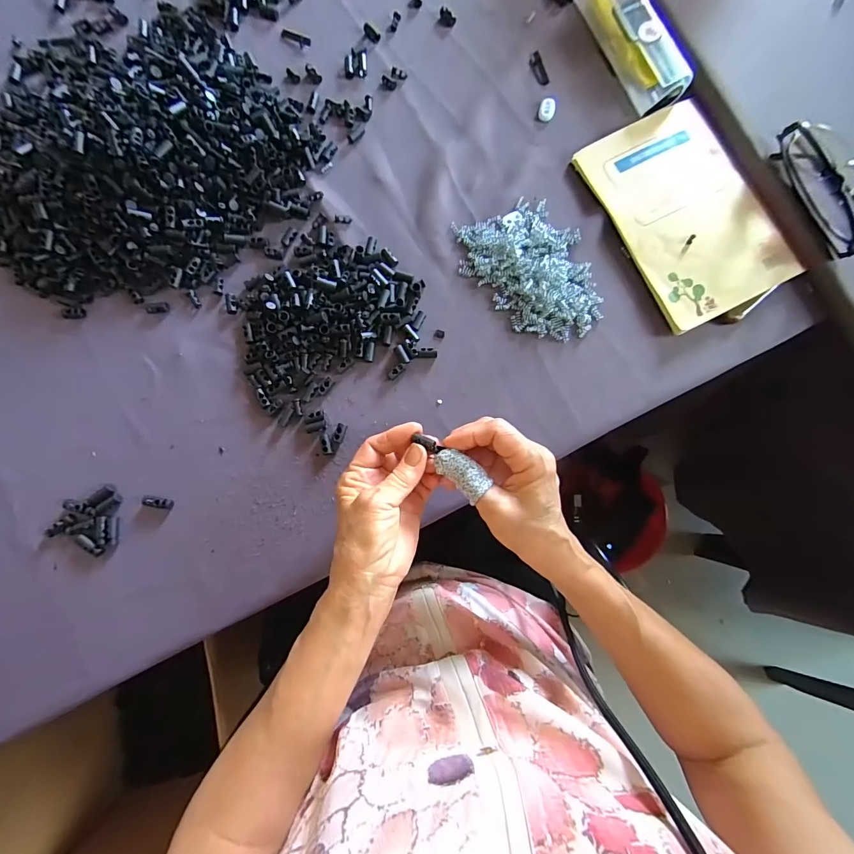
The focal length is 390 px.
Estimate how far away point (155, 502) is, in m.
0.34
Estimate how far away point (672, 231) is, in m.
0.37
